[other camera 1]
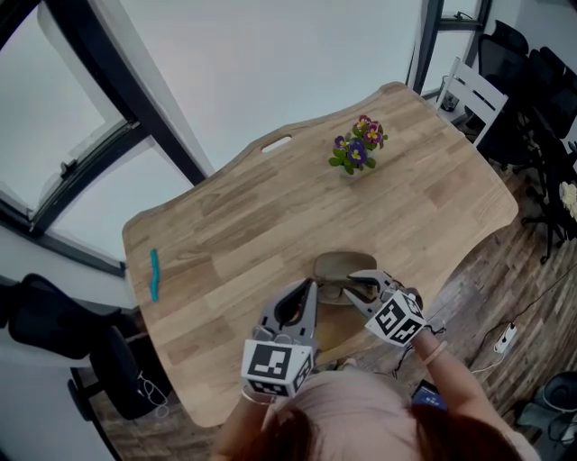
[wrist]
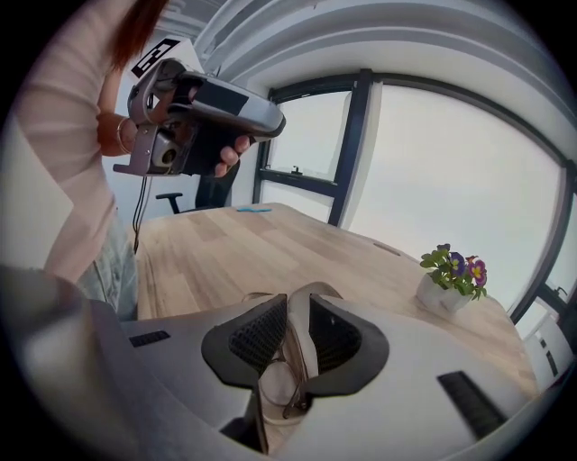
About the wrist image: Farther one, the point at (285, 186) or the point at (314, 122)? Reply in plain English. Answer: Between the point at (285, 186) and the point at (314, 122), the one lying at greater depth is the point at (285, 186).
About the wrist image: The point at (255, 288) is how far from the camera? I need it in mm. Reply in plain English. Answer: The camera sees the point at (255, 288) at a depth of 237 mm.
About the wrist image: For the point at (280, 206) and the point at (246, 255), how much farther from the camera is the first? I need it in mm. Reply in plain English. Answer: The additional distance from the camera to the point at (280, 206), beyond the point at (246, 255), is 483 mm.
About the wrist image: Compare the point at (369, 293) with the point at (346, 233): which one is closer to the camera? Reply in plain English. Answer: Between the point at (346, 233) and the point at (369, 293), the nearer to the camera turns out to be the point at (369, 293).
